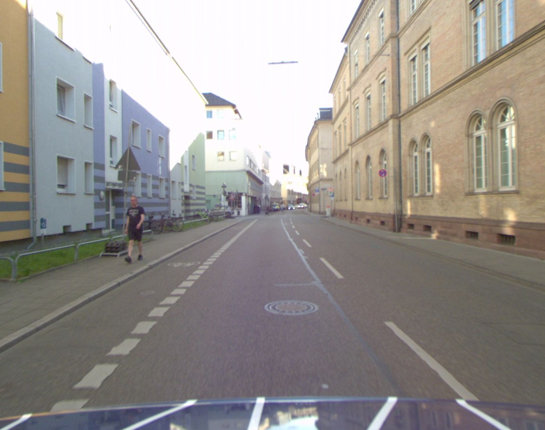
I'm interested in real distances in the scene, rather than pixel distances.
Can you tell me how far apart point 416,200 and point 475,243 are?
543cm

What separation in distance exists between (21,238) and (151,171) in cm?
1219

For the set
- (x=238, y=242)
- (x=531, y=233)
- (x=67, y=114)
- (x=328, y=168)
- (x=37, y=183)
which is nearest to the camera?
(x=531, y=233)

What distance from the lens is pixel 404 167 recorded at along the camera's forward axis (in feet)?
64.3

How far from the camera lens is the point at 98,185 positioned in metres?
16.4

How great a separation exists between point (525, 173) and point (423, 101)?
7247mm

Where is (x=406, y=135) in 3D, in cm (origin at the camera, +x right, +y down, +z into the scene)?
(656, -393, 1921)

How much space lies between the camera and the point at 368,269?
9.39m

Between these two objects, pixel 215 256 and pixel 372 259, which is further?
pixel 215 256

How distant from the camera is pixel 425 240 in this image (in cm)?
1515

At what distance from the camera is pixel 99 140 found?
54.3 ft

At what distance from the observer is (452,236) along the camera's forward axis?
14738mm

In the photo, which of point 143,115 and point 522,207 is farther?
point 143,115

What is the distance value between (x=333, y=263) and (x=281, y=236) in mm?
8186

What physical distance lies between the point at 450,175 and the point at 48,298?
13.7 m

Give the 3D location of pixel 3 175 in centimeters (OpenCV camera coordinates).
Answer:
(-758, -111, 1072)

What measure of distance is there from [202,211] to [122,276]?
98.3ft

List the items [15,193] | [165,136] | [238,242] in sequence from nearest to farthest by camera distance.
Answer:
[15,193] < [238,242] < [165,136]

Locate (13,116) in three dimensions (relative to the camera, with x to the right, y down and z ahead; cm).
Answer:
(-762, -290, 1111)

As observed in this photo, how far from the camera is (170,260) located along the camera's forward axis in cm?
1198

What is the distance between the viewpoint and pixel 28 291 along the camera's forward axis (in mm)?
7257

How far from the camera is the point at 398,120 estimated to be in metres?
19.9

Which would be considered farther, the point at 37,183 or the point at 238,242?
the point at 238,242
